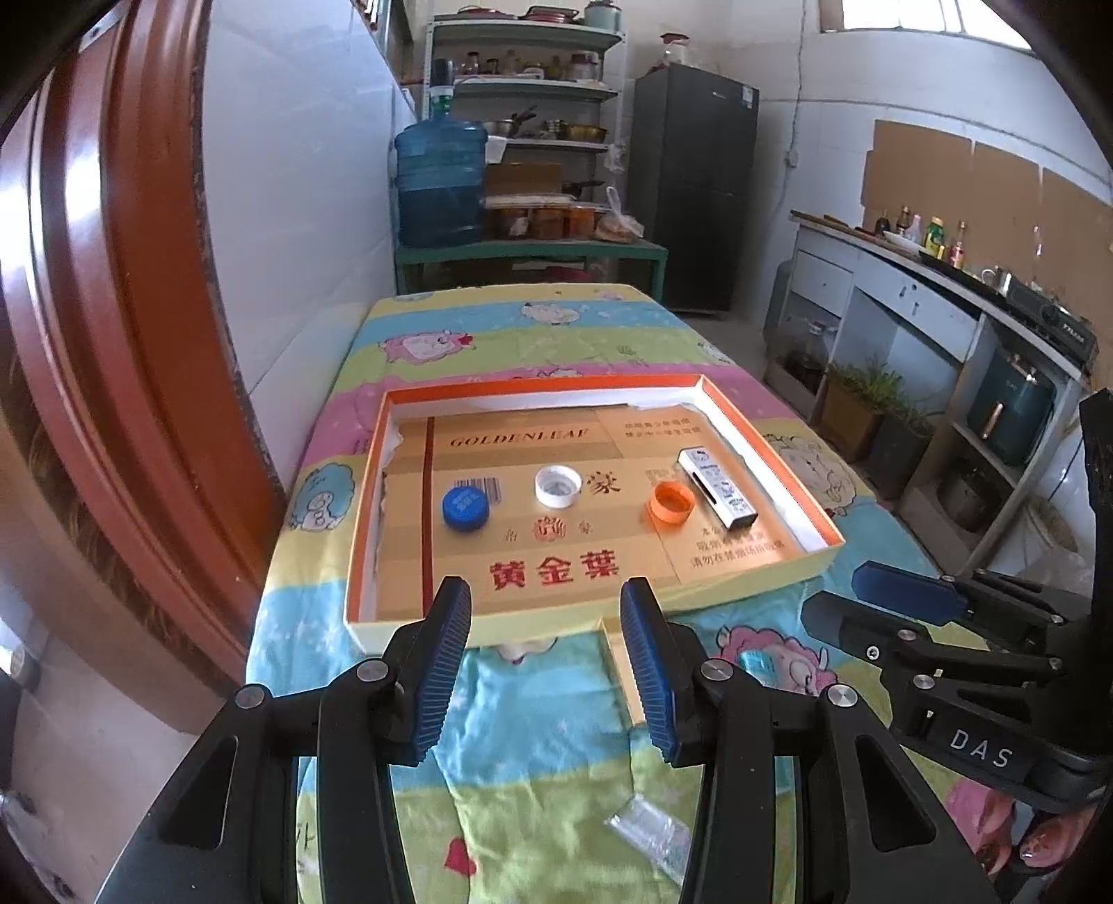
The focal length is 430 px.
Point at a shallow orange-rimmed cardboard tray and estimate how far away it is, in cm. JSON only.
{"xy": [620, 431], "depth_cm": 36.7}
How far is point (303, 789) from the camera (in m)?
0.14
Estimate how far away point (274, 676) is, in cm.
18.1
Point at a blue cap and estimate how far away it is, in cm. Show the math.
Location: (465, 506)
Edge pixels: (442, 509), (489, 509)
Size in the image = 489 - 442 = 47 px
Actual size ≈ 3.0 cm
Depth = focal length * actual size / size in the image = 430 * 3.0 / 47 = 27.4 cm
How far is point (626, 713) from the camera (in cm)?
18.6
